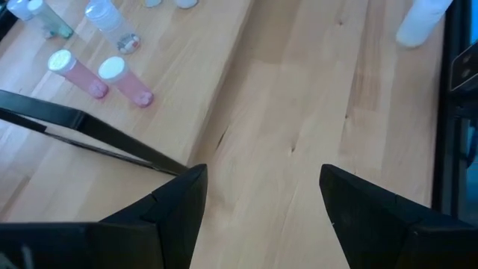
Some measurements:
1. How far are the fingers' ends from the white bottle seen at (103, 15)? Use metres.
roughly 0.281 metres
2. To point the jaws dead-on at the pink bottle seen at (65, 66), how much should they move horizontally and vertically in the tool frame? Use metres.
0.193 metres left, 0.040 metres up
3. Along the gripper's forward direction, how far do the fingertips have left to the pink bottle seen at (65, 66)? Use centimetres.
roughly 16.0 centimetres
